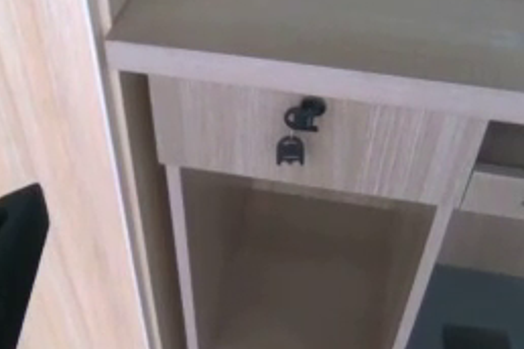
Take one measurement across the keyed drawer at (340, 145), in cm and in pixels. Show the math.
Real span: about 26.3 cm
Endpoints: (155, 120), (455, 161)
Apparent span = sqrt((455 - 155)^2 + (161 - 120)^2) = 303 px
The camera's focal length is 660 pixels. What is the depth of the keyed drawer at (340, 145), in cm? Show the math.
Depth = focal length * real span / apparent span = 660 * 26.3 / 303 = 57.3 cm
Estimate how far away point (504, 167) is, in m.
0.574
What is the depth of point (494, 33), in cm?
53.8
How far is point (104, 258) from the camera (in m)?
0.735
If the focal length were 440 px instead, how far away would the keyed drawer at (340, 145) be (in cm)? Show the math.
Depth = focal length * real span / apparent span = 440 * 26.3 / 303 = 38.2 cm
